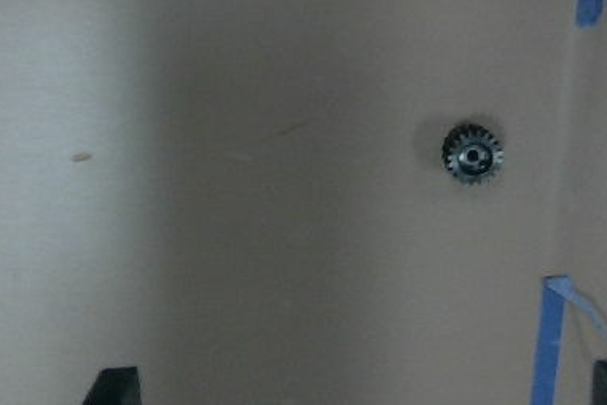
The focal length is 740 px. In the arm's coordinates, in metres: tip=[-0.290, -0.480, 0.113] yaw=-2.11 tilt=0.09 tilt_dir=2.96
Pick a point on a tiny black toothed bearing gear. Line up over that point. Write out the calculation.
Tiny black toothed bearing gear: at (470, 150)
Spot straight below the gripper: (326, 193)
Error right in the picture ≈ 0.055 m
Error up in the picture ≈ 0.017 m
Picture right, in the arm's axes = (cos(yaw), sin(yaw)) = (cos(-2.11), sin(-2.11)) = (-0.513, -0.858)
Picture up, in the arm's axes = (-sin(yaw), cos(yaw)) = (0.858, -0.513)
Move = error right × picture right + error up × picture up = 0.055 × (-0.513, -0.858) + 0.017 × (0.858, -0.513) = (-0.014, -0.056) m
Goal = tip + move = (-0.290, -0.480) + (-0.014, -0.056) = (-0.304, -0.536) m
Length of the move = √((-0.014)² + (-0.056)²) = 0.058 m
Lined up before moving (within 0.02 m)? 0.058 ≥ 0.02, so no
